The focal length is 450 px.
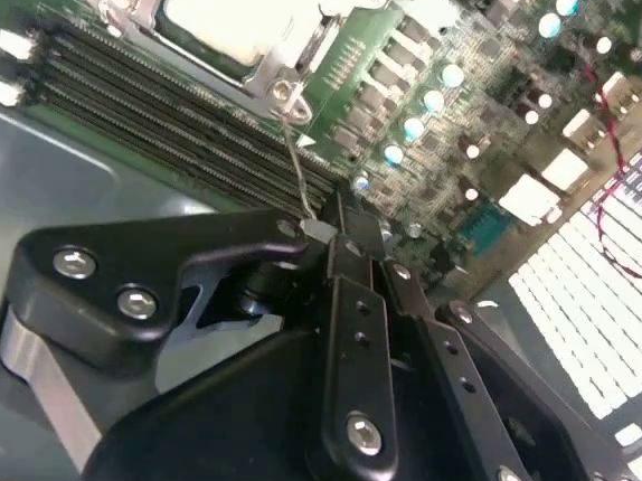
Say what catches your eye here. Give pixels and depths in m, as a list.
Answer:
- thin locking lever [303,186]: 0.212 m
- cpu [226,15]: 0.168 m

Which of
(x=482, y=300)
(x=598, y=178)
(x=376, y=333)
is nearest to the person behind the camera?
(x=376, y=333)

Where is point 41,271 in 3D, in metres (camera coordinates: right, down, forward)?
(-0.041, 0.005, 0.065)

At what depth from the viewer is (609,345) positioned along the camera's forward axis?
0.15 meters

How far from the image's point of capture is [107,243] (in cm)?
7.7

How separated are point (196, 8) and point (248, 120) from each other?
4.9 centimetres

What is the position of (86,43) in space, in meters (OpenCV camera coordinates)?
(-0.094, -0.079, 0.176)

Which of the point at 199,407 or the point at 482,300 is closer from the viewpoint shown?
the point at 199,407

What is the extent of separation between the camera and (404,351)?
3.86 inches

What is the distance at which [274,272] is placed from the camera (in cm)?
10.6

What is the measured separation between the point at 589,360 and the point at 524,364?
70 mm

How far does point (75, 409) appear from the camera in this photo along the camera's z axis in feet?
0.21

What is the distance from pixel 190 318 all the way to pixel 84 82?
0.464 ft

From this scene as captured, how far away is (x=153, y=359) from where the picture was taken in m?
0.07

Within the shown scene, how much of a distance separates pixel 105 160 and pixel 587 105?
21.3cm

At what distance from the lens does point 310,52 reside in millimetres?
179

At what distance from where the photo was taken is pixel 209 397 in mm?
65

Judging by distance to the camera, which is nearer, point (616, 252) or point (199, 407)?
point (199, 407)
